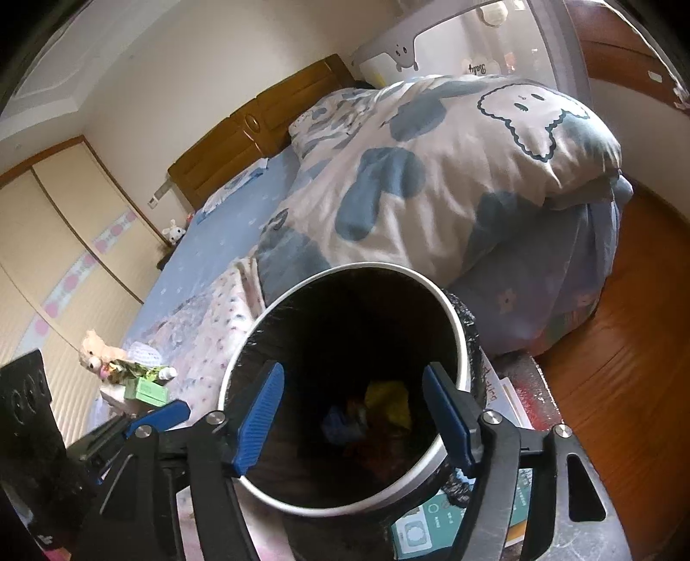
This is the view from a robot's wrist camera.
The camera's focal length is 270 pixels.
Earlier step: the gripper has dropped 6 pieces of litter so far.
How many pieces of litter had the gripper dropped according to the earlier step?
6 pieces
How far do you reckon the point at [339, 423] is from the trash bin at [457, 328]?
17.3cm
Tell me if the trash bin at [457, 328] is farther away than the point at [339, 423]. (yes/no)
no
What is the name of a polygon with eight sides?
An octagon
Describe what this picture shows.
A gripper with two blue-padded fingers is held over an open, dark-lined round bin in a bedroom, with a bed and patterned bedding behind it.
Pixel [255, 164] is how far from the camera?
183.6cm
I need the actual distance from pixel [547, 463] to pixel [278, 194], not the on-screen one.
109.5cm
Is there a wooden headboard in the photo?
Yes, there is.
